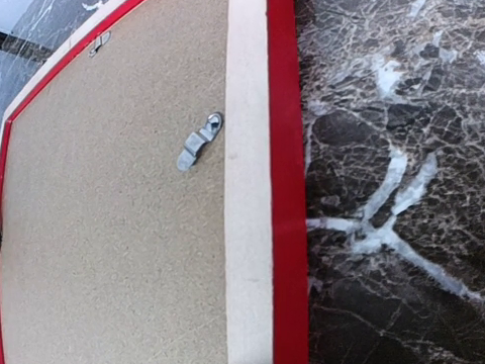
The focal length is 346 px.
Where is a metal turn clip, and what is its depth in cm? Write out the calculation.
Position in the image: (199, 141)
Edges: (178, 166), (221, 113)
Apparent span = sqrt((221 - 178)**2 + (166 - 113)**2) = 68 px
True span ~ 2.5 cm
Distance from the camera = focal length * true span / apparent span = 346 * 2.5 / 68 = 12.7 cm
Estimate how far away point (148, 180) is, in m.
0.14
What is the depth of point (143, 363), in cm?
12.9
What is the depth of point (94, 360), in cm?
15.1
